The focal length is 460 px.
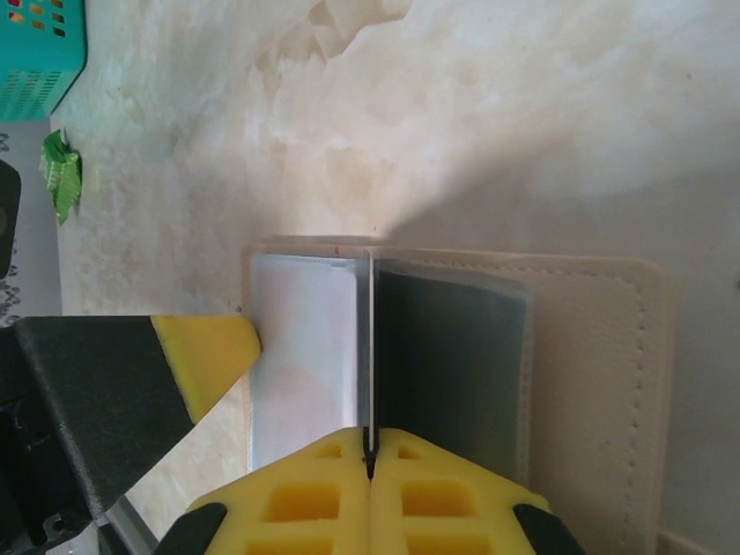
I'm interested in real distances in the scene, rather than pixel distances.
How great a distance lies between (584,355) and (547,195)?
0.112 ft

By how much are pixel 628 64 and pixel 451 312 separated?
0.062 meters

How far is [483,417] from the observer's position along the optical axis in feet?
0.343

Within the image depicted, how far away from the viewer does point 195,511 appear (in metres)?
0.062

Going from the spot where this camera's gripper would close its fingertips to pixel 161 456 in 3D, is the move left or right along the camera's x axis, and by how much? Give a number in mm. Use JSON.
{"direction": "left", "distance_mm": 61}

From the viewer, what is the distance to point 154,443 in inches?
5.12

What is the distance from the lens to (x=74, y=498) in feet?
0.418

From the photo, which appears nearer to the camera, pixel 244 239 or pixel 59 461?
pixel 59 461

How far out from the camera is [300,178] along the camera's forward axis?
0.163 metres

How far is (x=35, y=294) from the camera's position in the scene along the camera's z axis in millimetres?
545

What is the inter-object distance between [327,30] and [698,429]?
14.5 centimetres

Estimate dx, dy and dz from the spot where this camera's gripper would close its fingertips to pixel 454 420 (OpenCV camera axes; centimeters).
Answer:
(2.0, -0.2, 1.7)

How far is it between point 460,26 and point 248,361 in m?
0.121

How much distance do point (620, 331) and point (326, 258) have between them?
0.088m

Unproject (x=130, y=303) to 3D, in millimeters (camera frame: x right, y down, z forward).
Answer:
(-172, 15, 324)

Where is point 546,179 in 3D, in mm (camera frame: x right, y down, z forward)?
(38, -22, 97)

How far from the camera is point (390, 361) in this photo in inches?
4.90

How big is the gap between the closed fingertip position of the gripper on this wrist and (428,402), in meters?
0.027

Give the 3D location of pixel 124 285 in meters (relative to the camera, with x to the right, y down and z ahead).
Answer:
(-0.181, 0.002, 0.333)

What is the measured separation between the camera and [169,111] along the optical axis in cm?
24.8

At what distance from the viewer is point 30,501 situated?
0.410 ft

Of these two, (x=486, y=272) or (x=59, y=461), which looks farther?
(x=59, y=461)

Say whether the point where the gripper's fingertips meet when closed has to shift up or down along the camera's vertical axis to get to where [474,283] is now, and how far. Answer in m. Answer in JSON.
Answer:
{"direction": "up", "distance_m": 0.035}

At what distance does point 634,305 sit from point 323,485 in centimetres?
6.4

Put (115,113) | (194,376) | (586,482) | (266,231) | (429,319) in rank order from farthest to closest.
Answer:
(115,113), (266,231), (194,376), (429,319), (586,482)

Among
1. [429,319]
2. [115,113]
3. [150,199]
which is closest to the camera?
[429,319]

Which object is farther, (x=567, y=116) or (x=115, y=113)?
(x=115, y=113)
